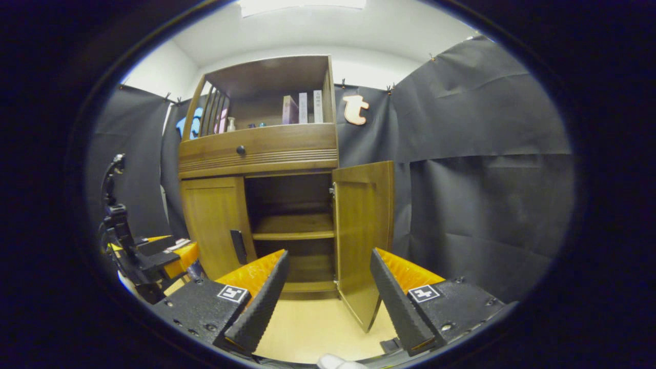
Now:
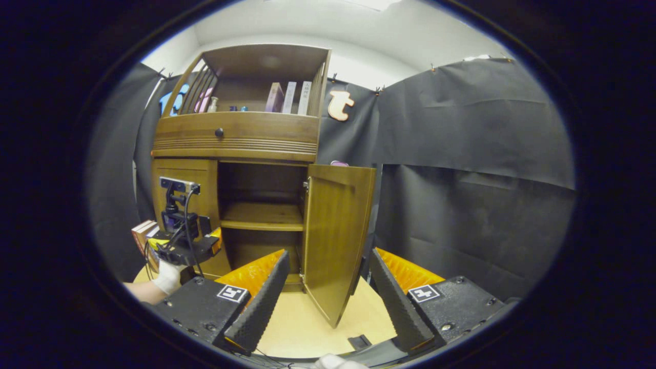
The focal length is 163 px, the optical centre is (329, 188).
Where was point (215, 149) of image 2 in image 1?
[239, 166]
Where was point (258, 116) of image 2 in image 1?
[275, 129]
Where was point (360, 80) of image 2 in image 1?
[370, 82]
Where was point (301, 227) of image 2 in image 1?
[331, 234]
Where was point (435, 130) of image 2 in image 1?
[453, 119]
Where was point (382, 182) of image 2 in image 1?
[411, 180]
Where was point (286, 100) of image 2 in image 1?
[301, 111]
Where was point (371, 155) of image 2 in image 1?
[396, 154]
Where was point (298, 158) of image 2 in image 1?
[320, 165]
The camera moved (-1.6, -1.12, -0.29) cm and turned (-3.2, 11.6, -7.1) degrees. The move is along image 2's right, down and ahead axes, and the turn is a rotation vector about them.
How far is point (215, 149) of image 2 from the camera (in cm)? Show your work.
In image 1: (239, 166)
Lens distortion: too large to triangulate
Depth by eye: about 35.8 cm
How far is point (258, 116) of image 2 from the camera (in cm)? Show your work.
In image 1: (275, 129)
Lens distortion: too large to triangulate
Depth by eye: about 38.5 cm
